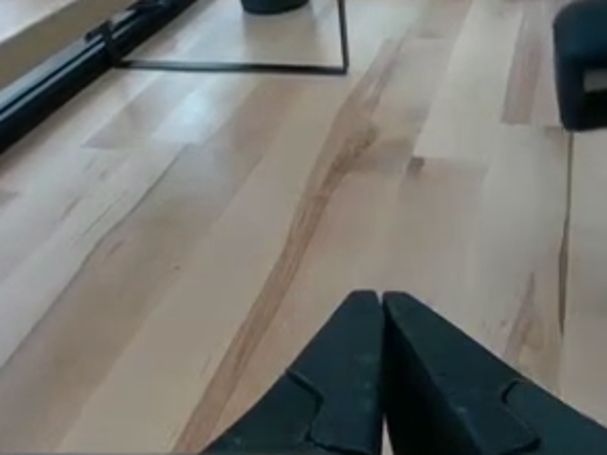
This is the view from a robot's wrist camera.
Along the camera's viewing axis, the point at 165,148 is 17.0 in out.
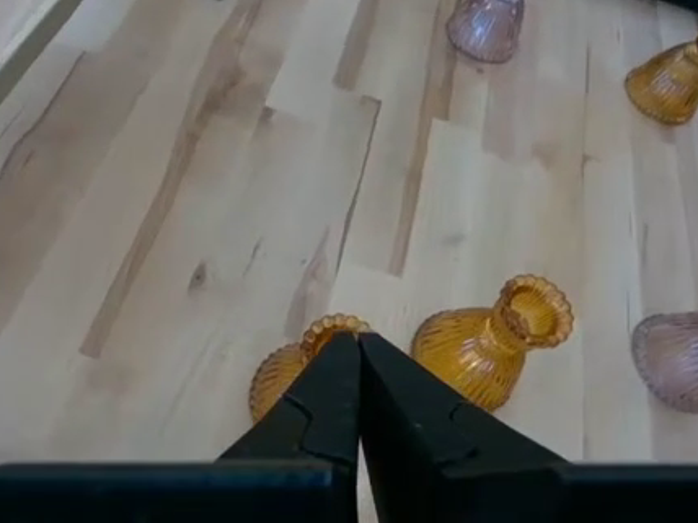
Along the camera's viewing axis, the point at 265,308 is 12.9 in out.
